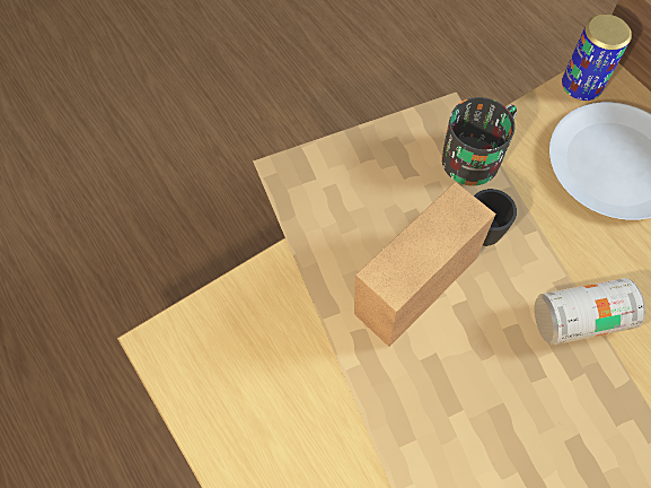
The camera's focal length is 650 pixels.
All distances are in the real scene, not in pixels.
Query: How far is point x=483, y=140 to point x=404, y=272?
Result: About 33.3 cm.
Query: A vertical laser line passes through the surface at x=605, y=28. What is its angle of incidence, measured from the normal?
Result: About 0 degrees.
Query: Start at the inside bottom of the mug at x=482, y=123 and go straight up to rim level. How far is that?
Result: About 8.9 cm.
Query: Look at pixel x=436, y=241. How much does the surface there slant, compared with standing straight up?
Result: About 90 degrees.
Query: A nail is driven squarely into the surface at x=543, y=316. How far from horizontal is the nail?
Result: About 0 degrees.
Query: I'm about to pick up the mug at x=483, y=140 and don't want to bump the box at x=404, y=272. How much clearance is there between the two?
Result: About 8.2 cm.
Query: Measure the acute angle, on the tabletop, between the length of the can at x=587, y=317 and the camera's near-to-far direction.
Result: About 83 degrees.
